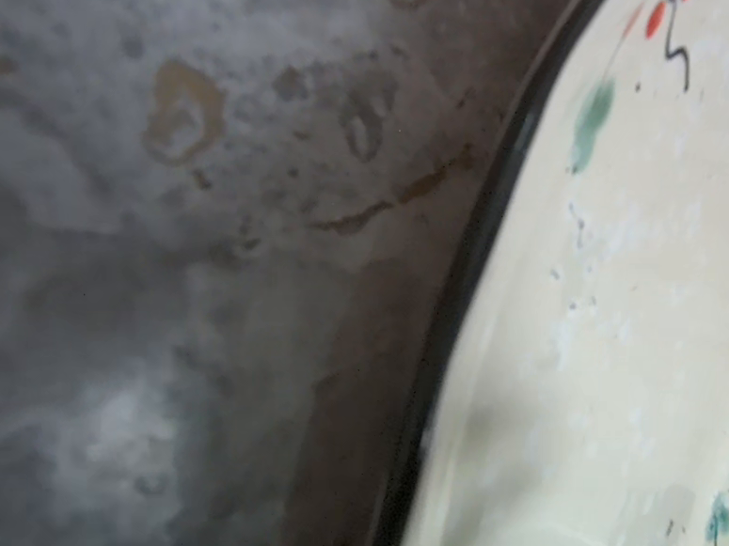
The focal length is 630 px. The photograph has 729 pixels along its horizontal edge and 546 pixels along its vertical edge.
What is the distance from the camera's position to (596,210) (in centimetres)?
9.6

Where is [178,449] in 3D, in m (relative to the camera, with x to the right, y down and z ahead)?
(-0.018, 0.017, 0.073)

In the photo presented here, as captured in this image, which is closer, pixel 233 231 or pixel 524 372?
pixel 233 231

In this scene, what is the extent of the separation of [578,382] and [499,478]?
23 millimetres

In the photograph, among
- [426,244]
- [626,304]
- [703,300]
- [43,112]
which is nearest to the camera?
[43,112]

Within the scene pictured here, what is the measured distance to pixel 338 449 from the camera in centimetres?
8.7

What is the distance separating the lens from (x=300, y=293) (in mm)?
78

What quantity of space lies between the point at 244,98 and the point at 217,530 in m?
0.04

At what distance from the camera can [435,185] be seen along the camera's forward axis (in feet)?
0.28

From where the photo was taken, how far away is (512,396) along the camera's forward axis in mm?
94

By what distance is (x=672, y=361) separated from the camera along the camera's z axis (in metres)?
0.14

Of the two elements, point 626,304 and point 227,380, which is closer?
point 227,380

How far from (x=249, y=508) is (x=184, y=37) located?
0.163 feet

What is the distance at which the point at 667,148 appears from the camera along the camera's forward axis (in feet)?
0.35

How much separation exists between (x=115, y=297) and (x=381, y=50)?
37 mm

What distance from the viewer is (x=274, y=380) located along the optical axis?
7.9cm

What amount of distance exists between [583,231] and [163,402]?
0.203ft

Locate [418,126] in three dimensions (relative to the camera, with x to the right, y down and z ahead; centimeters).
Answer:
(0.7, -1.8, 8.2)

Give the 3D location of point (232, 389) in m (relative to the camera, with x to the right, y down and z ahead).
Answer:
(-0.013, 0.012, 0.075)

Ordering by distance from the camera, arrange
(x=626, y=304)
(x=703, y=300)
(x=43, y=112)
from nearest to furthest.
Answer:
(x=43, y=112) → (x=626, y=304) → (x=703, y=300)

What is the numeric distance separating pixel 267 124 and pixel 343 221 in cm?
1.4

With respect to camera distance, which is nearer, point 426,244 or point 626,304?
point 426,244

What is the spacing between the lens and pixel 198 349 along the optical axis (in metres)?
0.07
